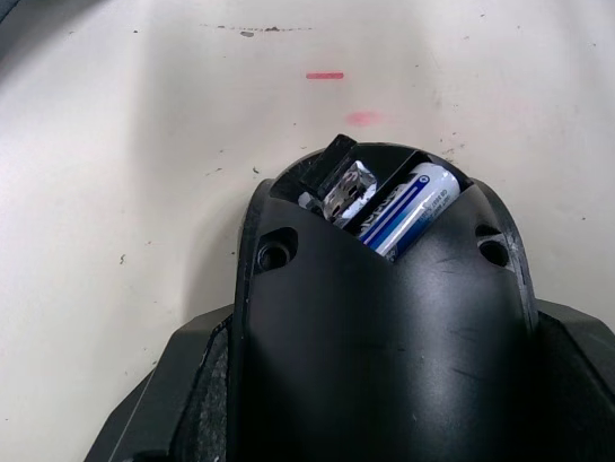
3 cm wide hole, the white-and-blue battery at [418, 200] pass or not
yes

